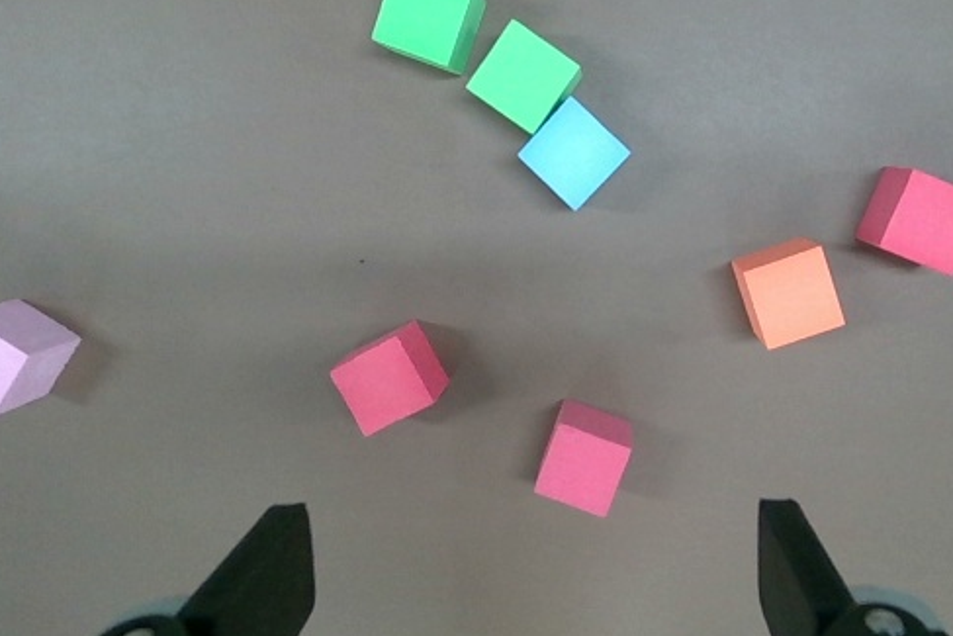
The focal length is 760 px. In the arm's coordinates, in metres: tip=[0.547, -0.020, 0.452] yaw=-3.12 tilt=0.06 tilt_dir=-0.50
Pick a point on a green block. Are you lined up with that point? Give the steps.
Green block: pixel (431, 12)
Going straight down, the gripper lands at: (594, 263)
Gap right in the image: about -0.111 m
Gap up in the image: about 0.189 m
Image right, in the arm's axes = (cos(yaw), sin(yaw)) = (cos(-3.12), sin(-3.12)) = (-1.000, -0.022)
Image up, in the arm's axes = (-sin(yaw), cos(yaw)) = (0.022, -1.000)
Move = gap right * image right + gap up * image up = -0.111 * (-1.000, -0.022) + 0.189 * (0.022, -1.000) = (0.115, -0.187) m
Goal = tip + move = (0.547, -0.020) + (0.115, -0.187) = (0.662, -0.207) m
Length of the move = sqrt(0.115^2 + (-0.187)^2) = 0.220 m
Lined up (within 0.02 m)? 0.220 >= 0.02, so no
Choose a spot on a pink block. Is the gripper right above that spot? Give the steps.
Pink block: pixel (591, 441)
Going straight down, the gripper lands at: (594, 263)
Gap right in the image: about -0.002 m
Gap up in the image: about -0.127 m
Image right, in the arm's axes = (cos(yaw), sin(yaw)) = (cos(-3.12), sin(-3.12)) = (-1.000, -0.022)
Image up, in the arm's axes = (-sin(yaw), cos(yaw)) = (0.022, -1.000)
Move = gap right * image right + gap up * image up = -0.002 * (-1.000, -0.022) + (-0.127) * (0.022, -1.000) = (-0.001, 0.127) m
Goal = tip + move = (0.547, -0.020) + (-0.001, 0.127) = (0.546, 0.107) m
Length of the move = sqrt((-0.001)^2 + 0.127^2) = 0.127 m
Lined up (within 0.02 m)? 0.127 >= 0.02, so no
